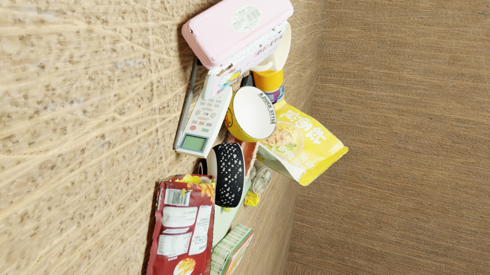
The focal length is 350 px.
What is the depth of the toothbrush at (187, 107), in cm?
54.4
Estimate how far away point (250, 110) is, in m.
0.70
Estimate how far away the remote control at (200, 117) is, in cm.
57.9
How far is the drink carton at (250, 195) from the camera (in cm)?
107.6
